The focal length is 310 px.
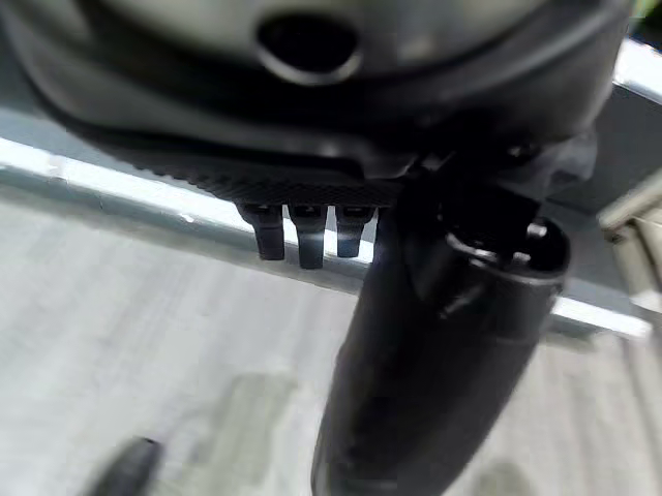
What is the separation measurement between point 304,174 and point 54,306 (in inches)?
22.13

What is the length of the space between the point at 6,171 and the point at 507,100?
712 mm

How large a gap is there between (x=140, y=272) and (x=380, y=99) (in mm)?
562

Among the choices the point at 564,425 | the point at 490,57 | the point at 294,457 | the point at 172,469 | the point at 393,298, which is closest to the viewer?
the point at 490,57

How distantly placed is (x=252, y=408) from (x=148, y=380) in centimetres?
15.4

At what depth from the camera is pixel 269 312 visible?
0.554m

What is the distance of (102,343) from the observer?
446 millimetres

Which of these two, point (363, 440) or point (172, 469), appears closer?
point (363, 440)

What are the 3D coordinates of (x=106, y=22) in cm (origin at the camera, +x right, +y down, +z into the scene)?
(-3.1, -3.1, 4.0)

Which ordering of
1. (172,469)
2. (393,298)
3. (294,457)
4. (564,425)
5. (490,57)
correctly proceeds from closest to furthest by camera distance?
(490,57)
(393,298)
(172,469)
(294,457)
(564,425)

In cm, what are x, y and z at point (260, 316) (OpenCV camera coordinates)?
(-14.9, 9.8, 54.5)

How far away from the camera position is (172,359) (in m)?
0.470

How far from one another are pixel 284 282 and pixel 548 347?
650 millimetres

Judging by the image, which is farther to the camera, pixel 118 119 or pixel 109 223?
pixel 109 223

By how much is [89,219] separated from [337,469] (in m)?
0.589

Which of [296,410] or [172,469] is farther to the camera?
[296,410]

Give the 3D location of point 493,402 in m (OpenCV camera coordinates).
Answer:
(0.032, 0.031, 0.069)

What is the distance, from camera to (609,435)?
0.739 meters

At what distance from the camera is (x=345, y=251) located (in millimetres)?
158

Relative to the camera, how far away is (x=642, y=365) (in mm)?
803

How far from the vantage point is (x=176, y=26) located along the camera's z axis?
41mm

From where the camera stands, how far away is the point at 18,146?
498 mm

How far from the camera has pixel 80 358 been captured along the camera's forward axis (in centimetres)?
43.1
